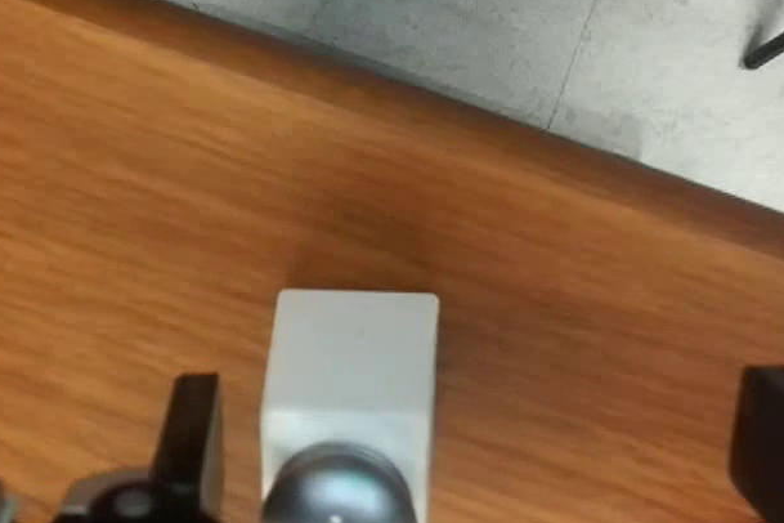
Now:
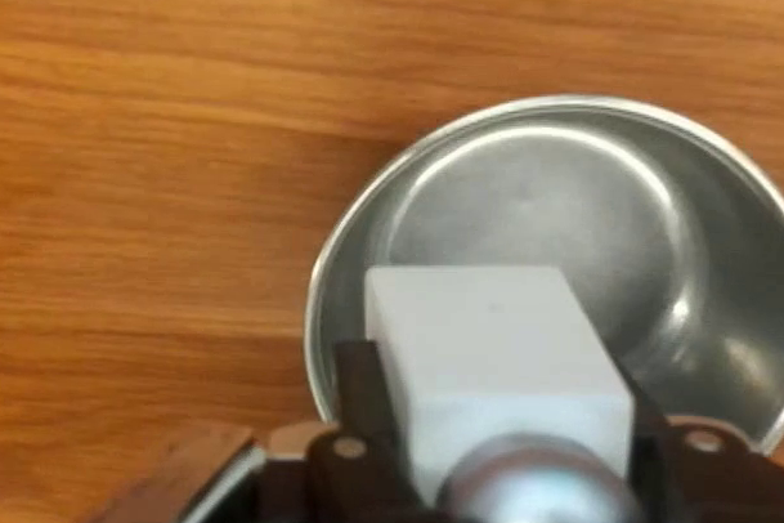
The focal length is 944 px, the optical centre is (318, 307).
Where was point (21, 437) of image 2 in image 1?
out of view
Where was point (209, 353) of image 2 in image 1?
out of view
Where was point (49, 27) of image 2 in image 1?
out of view
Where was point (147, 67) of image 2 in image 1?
out of view
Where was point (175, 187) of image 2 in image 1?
out of view
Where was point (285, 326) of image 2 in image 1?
out of view
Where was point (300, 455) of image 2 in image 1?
on the gripper
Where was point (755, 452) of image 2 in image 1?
on the gripper
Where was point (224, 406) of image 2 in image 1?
out of view
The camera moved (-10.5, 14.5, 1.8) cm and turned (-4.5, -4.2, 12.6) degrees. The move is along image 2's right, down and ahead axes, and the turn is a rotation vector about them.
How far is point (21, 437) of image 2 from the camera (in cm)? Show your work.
In image 1: out of view, so can't triangulate
Depth by eye ≈ 30.7 cm
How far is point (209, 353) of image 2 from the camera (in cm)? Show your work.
In image 1: out of view, so can't triangulate
Depth by eye ≈ 28.8 cm
